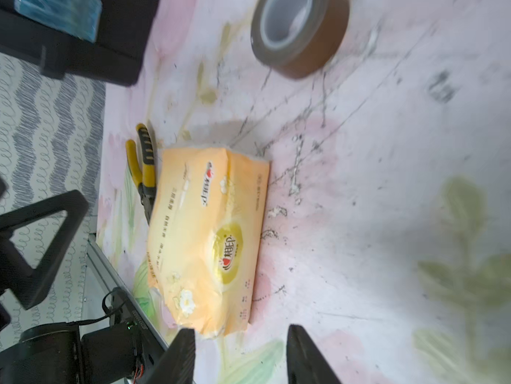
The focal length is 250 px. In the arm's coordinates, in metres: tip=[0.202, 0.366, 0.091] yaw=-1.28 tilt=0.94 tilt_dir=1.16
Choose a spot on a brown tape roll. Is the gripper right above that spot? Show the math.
Brown tape roll: pixel (301, 14)
Spot straight below the gripper: (334, 297)
Gap right in the picture ≈ 0.000 m
Gap up in the picture ≈ 0.152 m
Picture right, in the arm's axes = (cos(yaw), sin(yaw)) = (cos(-1.28), sin(-1.28)) = (0.287, -0.958)
Picture up, in the arm's axes = (-sin(yaw), cos(yaw)) = (0.958, 0.287)
Move = gap right × picture right + gap up × picture up = 0.000 × (0.287, -0.958) + 0.152 × (0.958, 0.287) = (0.146, 0.044) m
Target = tip + move = (0.202, 0.366) + (0.146, 0.044) = (0.348, 0.410) m
Length of the move = √(0.146² + 0.044²) = 0.152 m
Lined up (within 0.02 m)? 0.152 ≥ 0.02, so no
